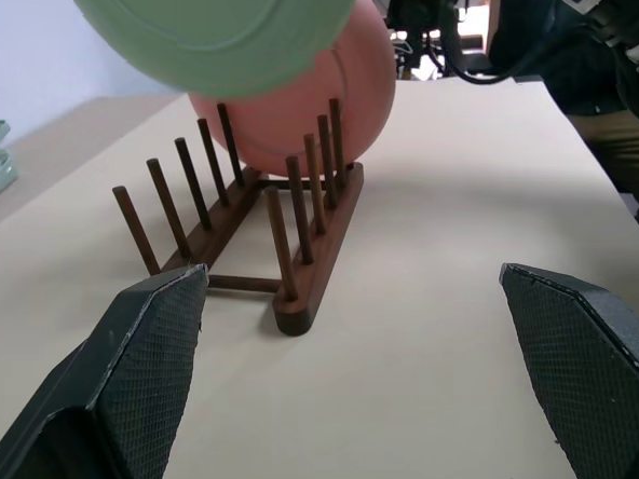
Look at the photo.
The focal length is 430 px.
The estimated depth of point (x=297, y=262) from the camera is twelve inches.
Point (x=331, y=163) is at a depth of fourteen inches.
In the real scene, point (x=634, y=410) and point (x=295, y=284) are separated by eight inches, point to point.
In this image, point (x=594, y=168) is behind point (x=295, y=284) by roughly five inches.
